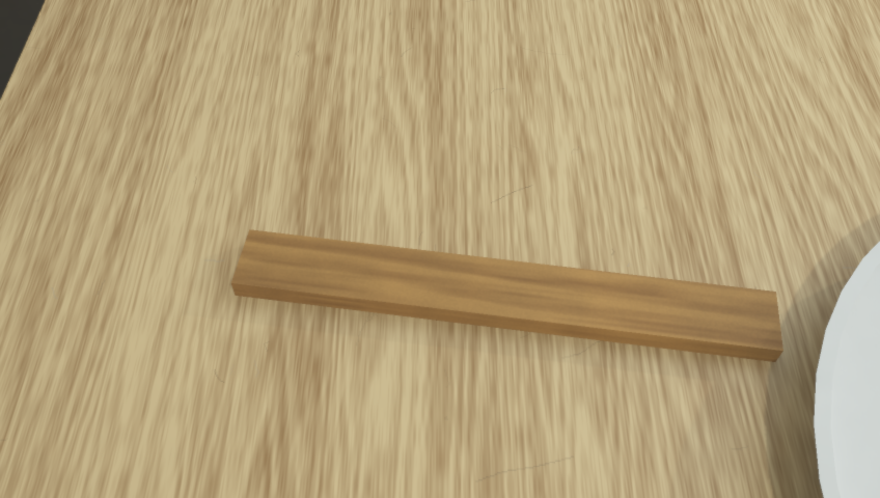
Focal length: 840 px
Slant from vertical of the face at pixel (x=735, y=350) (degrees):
1
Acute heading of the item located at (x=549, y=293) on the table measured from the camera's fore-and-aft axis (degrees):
83
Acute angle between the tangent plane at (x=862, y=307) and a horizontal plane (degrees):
42
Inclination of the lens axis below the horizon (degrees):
54
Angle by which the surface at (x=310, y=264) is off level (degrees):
0
